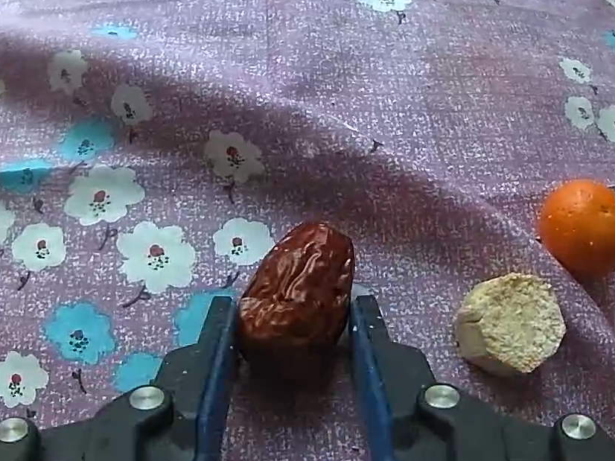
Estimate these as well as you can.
### Consider the wrinkled red date. Is the chunk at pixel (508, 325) to its right or its left in the image?
a: left
b: right
b: right

### Does the wrinkled red date measure under 1.5 cm across?
a: Yes
b: No
b: No

